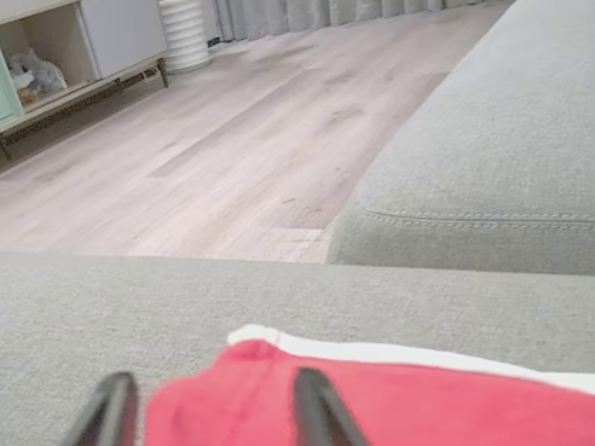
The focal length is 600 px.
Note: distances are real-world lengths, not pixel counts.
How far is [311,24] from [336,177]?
247.1 centimetres

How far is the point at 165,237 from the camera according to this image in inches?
55.49

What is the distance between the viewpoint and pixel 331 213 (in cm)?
136.7

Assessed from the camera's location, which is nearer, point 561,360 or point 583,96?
point 561,360

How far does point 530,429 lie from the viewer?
0.495ft

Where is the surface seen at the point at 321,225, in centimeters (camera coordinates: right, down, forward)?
(4.8, 0.8, 131.5)

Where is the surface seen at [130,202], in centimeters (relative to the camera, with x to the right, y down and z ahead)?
(-47.3, -6.1, 168.3)

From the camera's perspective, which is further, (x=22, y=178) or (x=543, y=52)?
(x=22, y=178)

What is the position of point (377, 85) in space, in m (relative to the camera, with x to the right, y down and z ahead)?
(0.274, -0.476, 2.318)

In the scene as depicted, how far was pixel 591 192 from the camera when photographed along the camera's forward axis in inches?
18.34

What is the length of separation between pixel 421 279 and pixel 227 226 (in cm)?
107.9

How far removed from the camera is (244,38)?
4.006 metres

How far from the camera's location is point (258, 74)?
115.57 inches

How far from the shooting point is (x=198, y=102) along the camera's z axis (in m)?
2.677

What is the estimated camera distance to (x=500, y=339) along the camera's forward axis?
0.263 metres

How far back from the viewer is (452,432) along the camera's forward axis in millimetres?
154

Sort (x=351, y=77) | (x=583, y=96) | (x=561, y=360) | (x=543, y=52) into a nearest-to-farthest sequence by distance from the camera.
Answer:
1. (x=561, y=360)
2. (x=583, y=96)
3. (x=543, y=52)
4. (x=351, y=77)

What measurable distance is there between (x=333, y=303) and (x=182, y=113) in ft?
7.594

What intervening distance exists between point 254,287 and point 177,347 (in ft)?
0.246

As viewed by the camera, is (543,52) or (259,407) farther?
(543,52)

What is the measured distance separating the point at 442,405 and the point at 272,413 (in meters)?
0.046

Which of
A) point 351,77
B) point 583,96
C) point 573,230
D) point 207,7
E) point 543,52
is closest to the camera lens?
point 573,230

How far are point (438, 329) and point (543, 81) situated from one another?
44.8 centimetres
